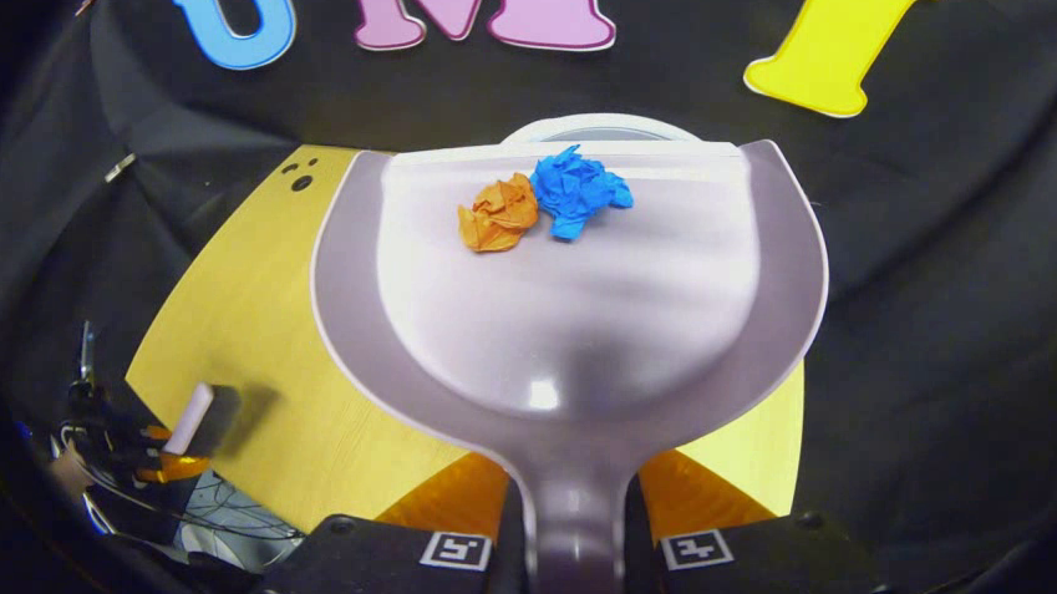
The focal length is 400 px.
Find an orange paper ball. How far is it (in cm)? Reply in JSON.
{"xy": [497, 216], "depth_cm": 17.0}
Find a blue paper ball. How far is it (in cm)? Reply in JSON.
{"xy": [582, 189], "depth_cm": 16.6}
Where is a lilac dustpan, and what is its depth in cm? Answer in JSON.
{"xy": [572, 303], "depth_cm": 16.2}
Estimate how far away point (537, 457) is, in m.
0.113
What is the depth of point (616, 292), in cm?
16.2
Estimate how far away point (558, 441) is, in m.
0.123
